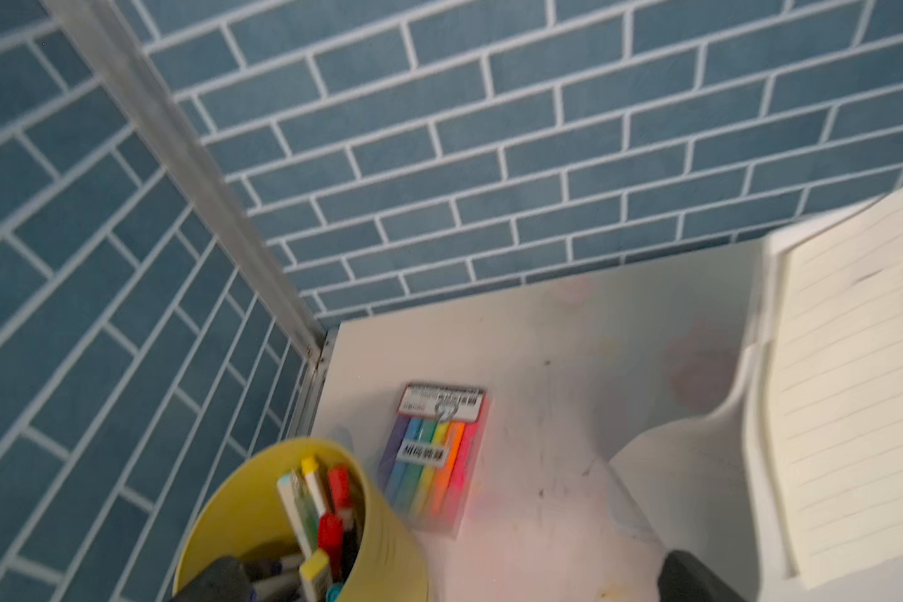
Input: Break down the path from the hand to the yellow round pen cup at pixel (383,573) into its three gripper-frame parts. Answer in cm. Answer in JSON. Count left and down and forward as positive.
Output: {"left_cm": 3.9, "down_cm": 14.8, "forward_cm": 9.6}
